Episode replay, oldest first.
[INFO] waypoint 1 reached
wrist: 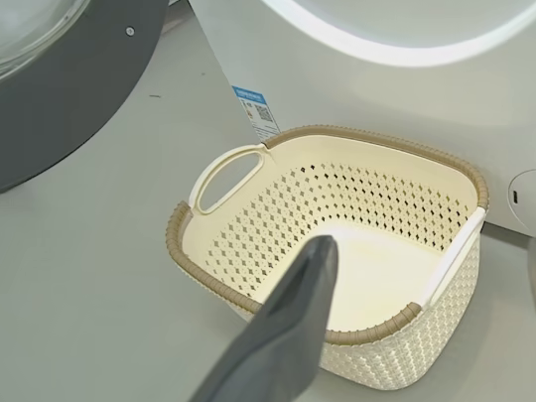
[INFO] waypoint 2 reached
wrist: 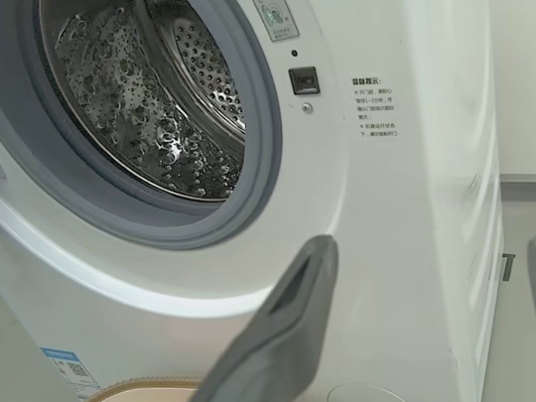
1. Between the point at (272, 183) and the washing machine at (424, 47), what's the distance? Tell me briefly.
Roughly 194mm.
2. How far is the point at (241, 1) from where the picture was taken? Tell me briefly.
I'd estimate 413mm.
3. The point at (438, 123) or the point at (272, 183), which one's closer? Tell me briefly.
The point at (438, 123) is closer to the camera.
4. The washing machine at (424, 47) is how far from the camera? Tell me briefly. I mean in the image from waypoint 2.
361mm, roughly.
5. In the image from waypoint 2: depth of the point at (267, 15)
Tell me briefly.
Approximately 406mm.
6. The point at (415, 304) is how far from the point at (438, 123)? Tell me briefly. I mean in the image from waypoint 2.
Roughly 176mm in a straight line.
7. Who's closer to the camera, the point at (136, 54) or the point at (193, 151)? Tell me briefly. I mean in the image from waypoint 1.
The closer one is the point at (136, 54).
